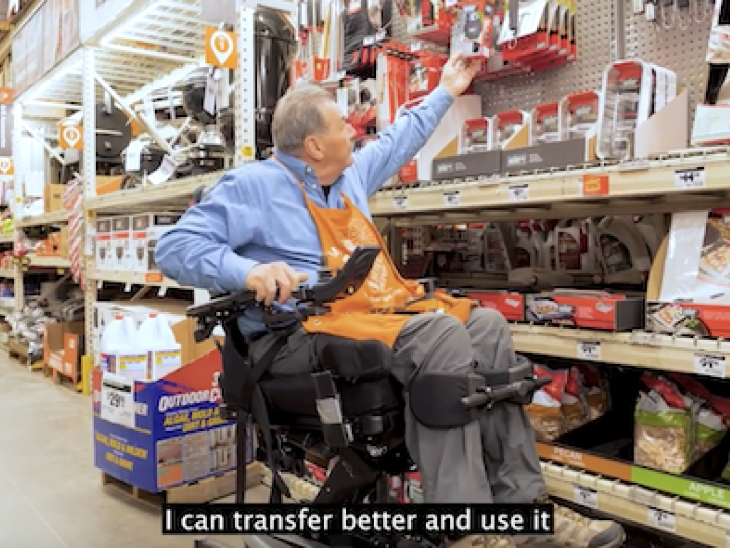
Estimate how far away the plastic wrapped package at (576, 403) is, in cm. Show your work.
Endpoints: (569, 367), (576, 427)
True size: about 17.6 cm
Size in the image = sqrt((576 - 569)^2 + (427 - 367)^2) = 60 px
Focal length: about 700 px
Distance = focal length * true size / size in the image = 700 * 17.6 / 60 = 205.3 cm
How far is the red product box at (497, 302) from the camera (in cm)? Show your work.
Endpoints: (467, 295), (524, 300)
True size: about 16.6 cm
Size in the image = sqrt((524 - 467)^2 + (300 - 295)^2) = 57 px
Distance = focal length * true size / size in the image = 700 * 16.6 / 57 = 203.9 cm
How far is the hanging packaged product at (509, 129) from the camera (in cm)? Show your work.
Endpoints: (504, 111), (504, 148)
True size: about 11.3 cm
Size in the image = 148 - 111 = 37 px
Distance = focal length * true size / size in the image = 700 * 11.3 / 37 = 213.8 cm
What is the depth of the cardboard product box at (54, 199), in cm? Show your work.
Endpoints: (54, 183), (54, 211)
True size: about 23.3 cm
Size in the image = 211 - 183 = 28 px
Distance = focal length * true size / size in the image = 700 * 23.3 / 28 = 582.5 cm
